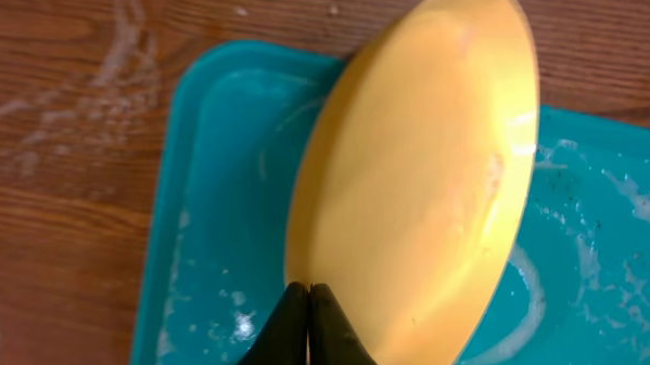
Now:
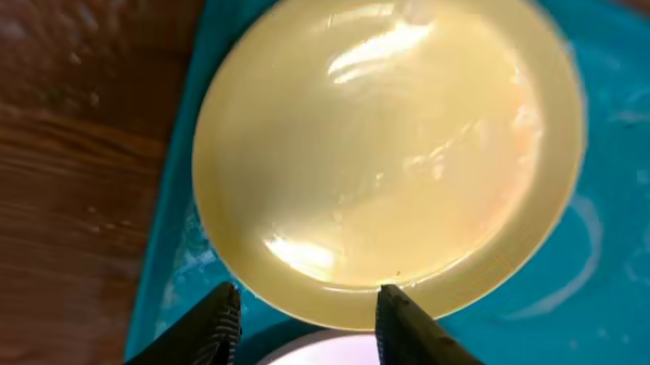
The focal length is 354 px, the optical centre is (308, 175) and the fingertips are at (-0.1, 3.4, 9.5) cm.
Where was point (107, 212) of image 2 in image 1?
[118, 272]
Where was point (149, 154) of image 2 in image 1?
[145, 225]
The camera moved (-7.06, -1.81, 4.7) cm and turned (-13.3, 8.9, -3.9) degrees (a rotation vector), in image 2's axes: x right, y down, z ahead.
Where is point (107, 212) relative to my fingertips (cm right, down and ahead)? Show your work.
Same point in image 1: (118, 272)
Lens distortion: small
Without the rotation = (118, 272) rotated by (13.3, -8.9, 3.9) degrees = (44, 177)
Shift in x = 44 - 107 = -63 px
Pixels from centre = 44 - 308 = -264 px
Depth = (focal length · move right - pixels from centre · move ahead) / shift = (354 · (-7.06) - (-264) · 4.7) / (-63) = (-2499.24 - (-1240.8)) / (-63) = -1258.44 / (-63) = 20.0 cm
Right of the camera = (x - centre x) · depth / focal length = (107 - 308) · 20.0 / 354 = -11.4 cm
Down from the camera = (y - centre y) · depth / focal length = (212 - 175) · 20.0 / 354 = 2.1 cm
Offset = (right, down, depth) - fingertips = (-11.4, 2.1, 20.0) - (-0.1, 3.4, 9.5) = (-11.3, -1.3, 10.5) cm
Is that point where the fingertips would close? no
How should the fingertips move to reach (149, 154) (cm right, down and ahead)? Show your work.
Same point in image 1: (145, 225)
Lens distortion: small
Without the rotation = (145, 225) rotated by (13.3, -8.9, 3.9) degrees = (72, 129)
Shift in x = 72 - 149 = -77 px
Pixels from centre = 72 - 308 = -236 px
Depth = (focal length · move right - pixels from centre · move ahead) / shift = (354 · (-7.06) - (-236) · 4.7) / (-77) = (-2499.24 - (-1109.2)) / (-77) = -1390.04 / (-77) = 18.1 cm
Right of the camera = (x - centre x) · depth / focal length = (149 - 308) · 18.1 / 354 = -8.1 cm
Down from the camera = (y - centre y) · depth / focal length = (154 - 175) · 18.1 / 354 = -1.1 cm
Offset = (right, down, depth) - fingertips = (-8.1, -1.1, 18.1) - (-0.1, 3.4, 9.5) = (-8.0, -4.5, 8.6) cm
Is that point where the fingertips would close? no
